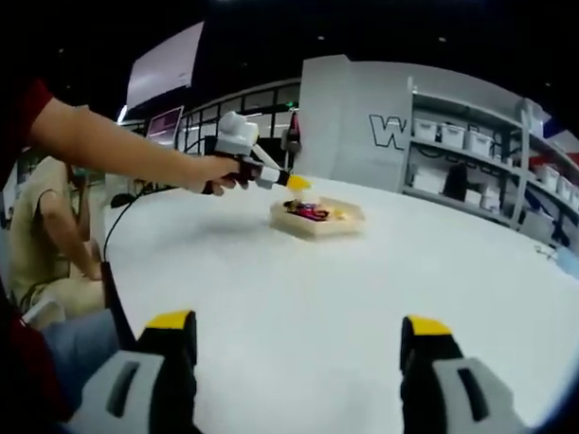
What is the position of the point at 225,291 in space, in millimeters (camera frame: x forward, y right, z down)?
(197, -70, 80)

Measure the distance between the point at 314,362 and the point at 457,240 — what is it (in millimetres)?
504

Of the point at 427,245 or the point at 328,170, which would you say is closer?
the point at 427,245

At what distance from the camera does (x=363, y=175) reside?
99.82 inches

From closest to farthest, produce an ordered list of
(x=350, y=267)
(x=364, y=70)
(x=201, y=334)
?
1. (x=201, y=334)
2. (x=350, y=267)
3. (x=364, y=70)

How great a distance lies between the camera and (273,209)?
388 millimetres

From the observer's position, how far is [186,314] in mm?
90

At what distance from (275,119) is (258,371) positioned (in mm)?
4044

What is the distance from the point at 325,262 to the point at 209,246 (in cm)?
17.7

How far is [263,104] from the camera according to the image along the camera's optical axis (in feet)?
12.000

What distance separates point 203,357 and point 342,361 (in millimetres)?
109

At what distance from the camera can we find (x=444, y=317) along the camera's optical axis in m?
0.153

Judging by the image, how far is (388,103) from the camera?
2.104 metres

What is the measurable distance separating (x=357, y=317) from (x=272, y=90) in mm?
4290

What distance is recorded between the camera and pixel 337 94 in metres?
2.240

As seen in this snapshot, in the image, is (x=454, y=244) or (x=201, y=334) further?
(x=454, y=244)

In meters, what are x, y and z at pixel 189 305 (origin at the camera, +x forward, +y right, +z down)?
(0.168, -0.101, 0.087)

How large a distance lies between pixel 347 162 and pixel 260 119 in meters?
2.249

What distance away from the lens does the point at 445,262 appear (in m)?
0.274

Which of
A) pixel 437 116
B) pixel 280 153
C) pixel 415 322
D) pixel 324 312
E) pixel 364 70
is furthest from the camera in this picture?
pixel 280 153

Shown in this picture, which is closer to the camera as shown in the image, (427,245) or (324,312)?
(324,312)

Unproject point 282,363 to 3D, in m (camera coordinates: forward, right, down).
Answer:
(0.120, -0.006, 0.109)

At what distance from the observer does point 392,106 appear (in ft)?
6.837
